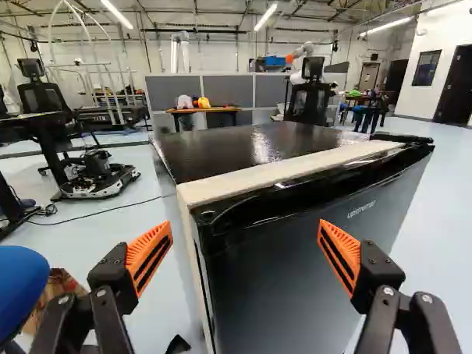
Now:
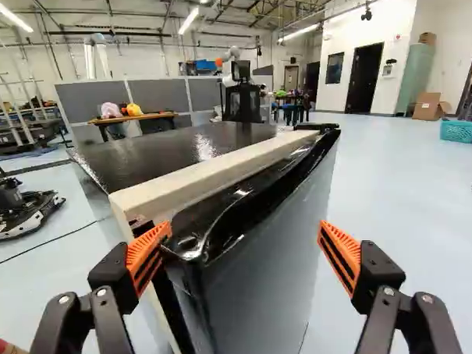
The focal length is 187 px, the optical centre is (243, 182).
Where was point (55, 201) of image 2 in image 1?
[133, 174]
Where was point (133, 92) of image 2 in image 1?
[205, 86]
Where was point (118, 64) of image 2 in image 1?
[197, 60]
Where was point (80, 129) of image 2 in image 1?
[159, 116]
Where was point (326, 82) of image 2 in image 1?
[413, 83]
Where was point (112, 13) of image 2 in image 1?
[197, 12]
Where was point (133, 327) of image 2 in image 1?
[173, 297]
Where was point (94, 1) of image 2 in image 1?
[183, 0]
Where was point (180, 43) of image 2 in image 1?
[254, 39]
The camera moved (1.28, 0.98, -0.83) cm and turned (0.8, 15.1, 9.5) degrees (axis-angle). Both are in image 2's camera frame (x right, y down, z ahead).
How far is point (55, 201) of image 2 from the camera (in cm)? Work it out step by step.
Same point in image 1: (133, 174)
Lens distortion: small
With the camera's turn undone = (133, 174) rotated by (-0.8, -15.1, -9.5) degrees = (53, 202)
Parallax in x = 53 - 55 = -2 px, too small to triangulate
Depth ≈ 169.8 cm
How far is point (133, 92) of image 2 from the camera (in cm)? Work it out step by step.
Same point in image 1: (205, 86)
Lens distortion: small
With the camera's turn undone = (205, 86) rotated by (-0.8, -15.1, -9.5) degrees = (133, 92)
Parallax in x = 133 - 133 = 0 px, too small to triangulate
Depth ≈ 256.8 cm
